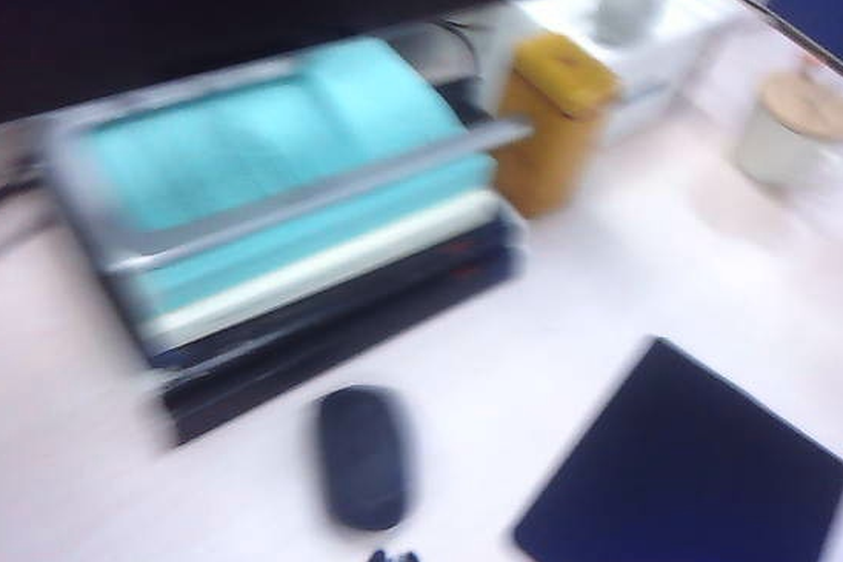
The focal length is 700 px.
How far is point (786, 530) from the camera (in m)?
0.484
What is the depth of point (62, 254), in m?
0.507
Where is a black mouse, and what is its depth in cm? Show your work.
Pixel: (362, 450)
Edge pixels: (353, 386), (371, 528)
Apparent span = sqrt((371 - 353)^2 + (528 - 386)^2) = 143 px
Actual span: about 9.2 cm
Distance from the camera = focal length * actual span / apparent span = 700 * 9.2 / 143 = 45.0 cm
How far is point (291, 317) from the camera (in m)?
0.457
